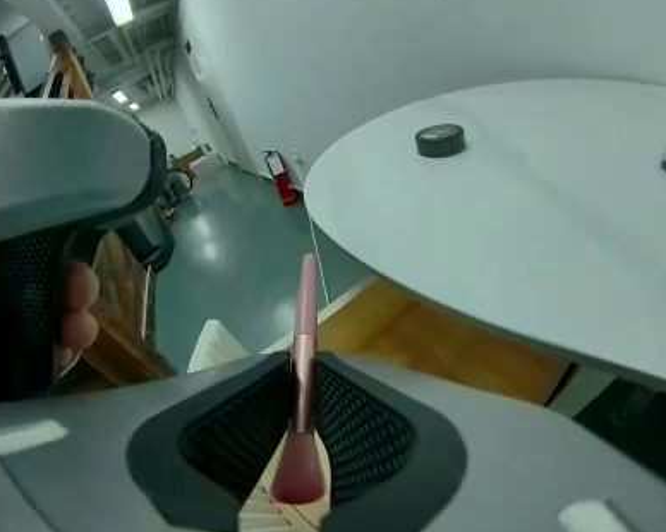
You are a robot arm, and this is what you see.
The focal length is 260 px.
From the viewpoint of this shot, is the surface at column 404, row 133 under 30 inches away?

Yes

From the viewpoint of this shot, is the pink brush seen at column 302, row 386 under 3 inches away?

No

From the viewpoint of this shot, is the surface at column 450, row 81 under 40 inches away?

Yes

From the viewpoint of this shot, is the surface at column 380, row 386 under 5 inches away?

Yes

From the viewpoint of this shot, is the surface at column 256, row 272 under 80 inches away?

Yes

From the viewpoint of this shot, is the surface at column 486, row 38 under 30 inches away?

Yes

